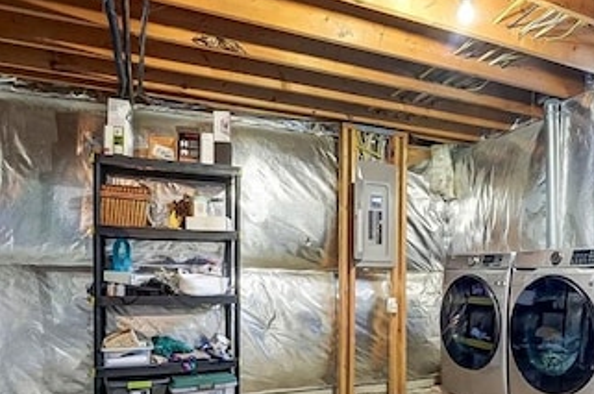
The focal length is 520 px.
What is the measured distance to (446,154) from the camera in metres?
4.66

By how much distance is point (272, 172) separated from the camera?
4.34 metres

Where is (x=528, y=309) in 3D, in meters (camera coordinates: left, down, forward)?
(-1.16, 0.56, 2.42)

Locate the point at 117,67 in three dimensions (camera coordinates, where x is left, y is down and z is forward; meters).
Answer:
(0.94, -0.69, 3.31)

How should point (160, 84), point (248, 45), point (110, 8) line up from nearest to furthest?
point (110, 8)
point (248, 45)
point (160, 84)

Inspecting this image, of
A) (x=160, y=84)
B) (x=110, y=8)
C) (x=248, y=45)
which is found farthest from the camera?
(x=160, y=84)

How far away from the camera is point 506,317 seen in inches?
100

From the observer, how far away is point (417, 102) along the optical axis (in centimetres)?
386

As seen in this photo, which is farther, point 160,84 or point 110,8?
point 160,84

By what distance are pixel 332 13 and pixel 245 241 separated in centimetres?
204

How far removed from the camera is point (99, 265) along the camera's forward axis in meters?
3.48

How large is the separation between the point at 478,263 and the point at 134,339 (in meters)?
2.20

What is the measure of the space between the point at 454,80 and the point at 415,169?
1347mm

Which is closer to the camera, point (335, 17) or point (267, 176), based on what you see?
point (335, 17)

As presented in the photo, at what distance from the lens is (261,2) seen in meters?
2.62

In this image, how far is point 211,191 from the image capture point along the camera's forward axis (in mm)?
4185

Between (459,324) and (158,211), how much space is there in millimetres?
2269

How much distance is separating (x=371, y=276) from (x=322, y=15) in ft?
7.70

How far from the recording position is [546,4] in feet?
7.12

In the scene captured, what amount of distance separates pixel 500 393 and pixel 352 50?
6.93 feet

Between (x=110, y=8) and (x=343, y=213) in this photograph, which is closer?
(x=110, y=8)

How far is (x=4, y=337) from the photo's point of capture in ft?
12.5

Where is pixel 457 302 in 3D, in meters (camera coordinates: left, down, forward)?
(-1.00, 0.65, 3.07)
